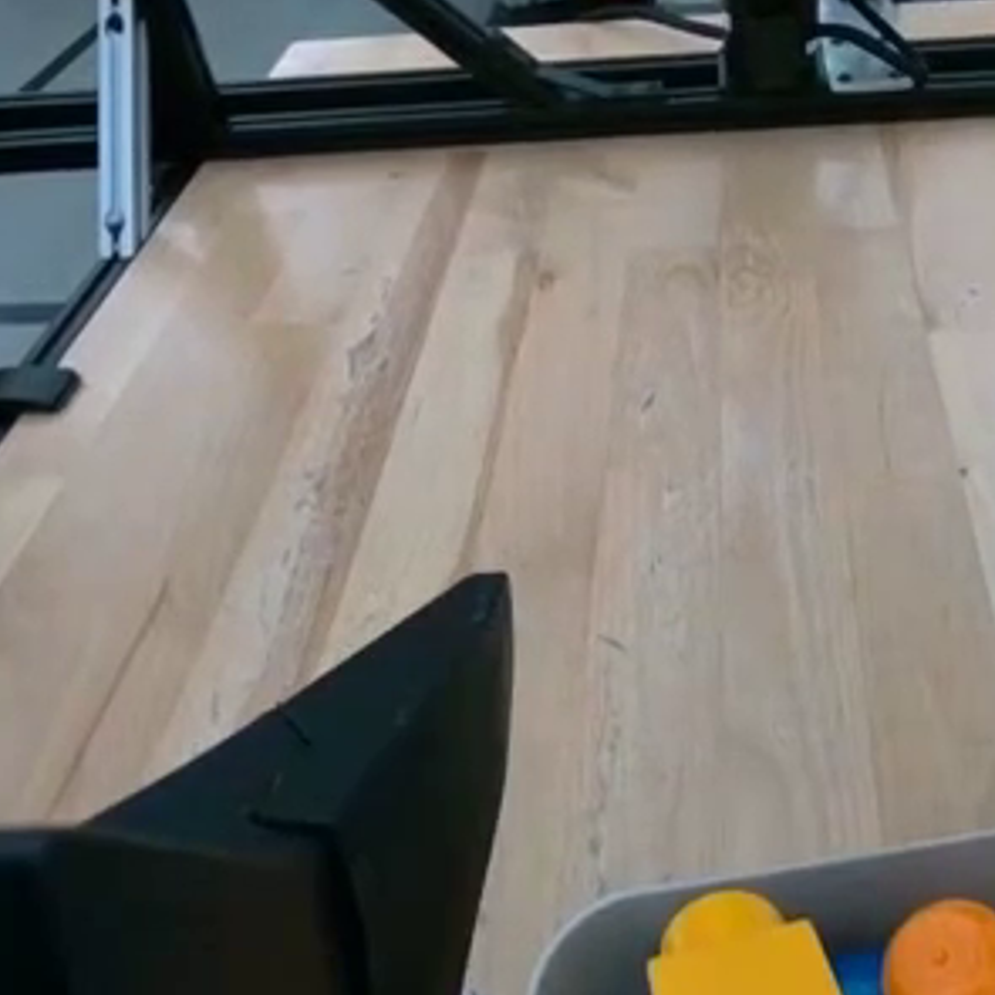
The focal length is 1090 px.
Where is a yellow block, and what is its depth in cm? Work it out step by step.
Location: (740, 986)
Endpoints: (649, 978), (831, 978)
Apparent size = 831 - 649 = 182 px
True size ≈ 3.2 cm
Distance from the camera = focal length · true size / apparent size = 1090 · 3.2 / 182 = 19.2 cm
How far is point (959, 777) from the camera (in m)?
0.323
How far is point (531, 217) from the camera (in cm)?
59.0
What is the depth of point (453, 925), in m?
0.085
